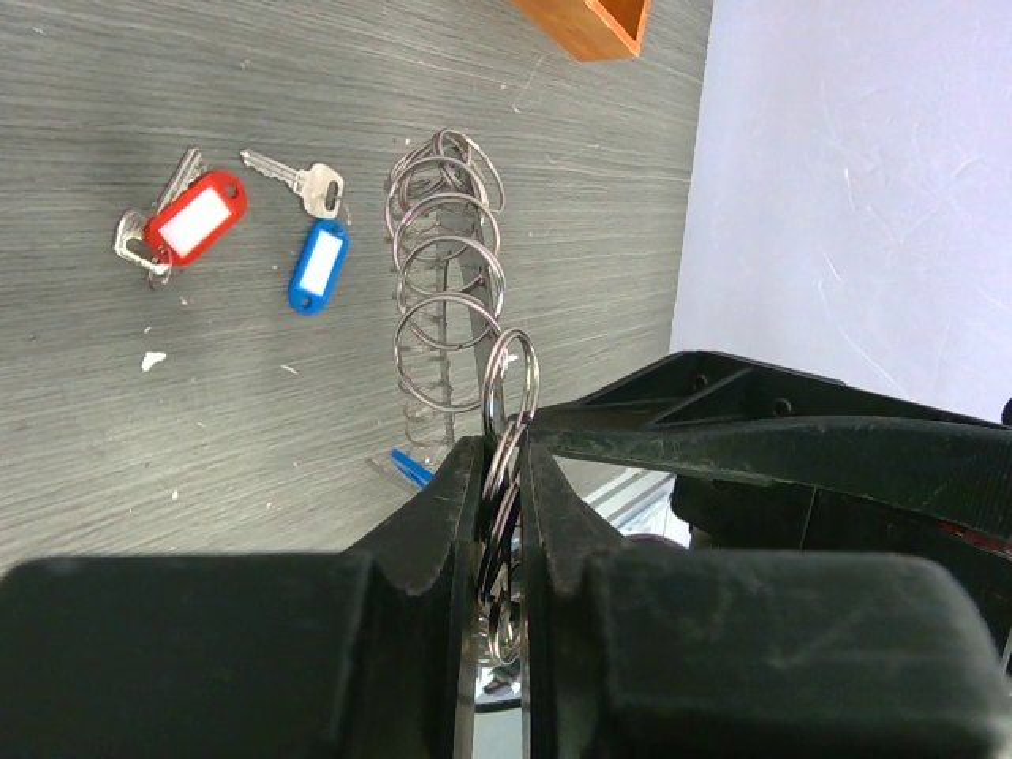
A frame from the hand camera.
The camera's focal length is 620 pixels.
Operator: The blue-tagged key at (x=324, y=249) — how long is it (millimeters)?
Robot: My estimate is 49 millimeters.
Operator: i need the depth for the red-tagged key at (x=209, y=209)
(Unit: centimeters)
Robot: Depth: 25.6 centimeters.
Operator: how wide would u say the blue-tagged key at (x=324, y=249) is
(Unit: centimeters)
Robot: Maybe 2.1 centimeters.
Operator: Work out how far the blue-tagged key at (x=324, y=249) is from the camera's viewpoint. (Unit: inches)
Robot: Maybe 11.9 inches.
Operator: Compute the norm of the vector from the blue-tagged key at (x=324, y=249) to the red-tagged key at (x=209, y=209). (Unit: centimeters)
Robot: 5.9 centimeters or so.
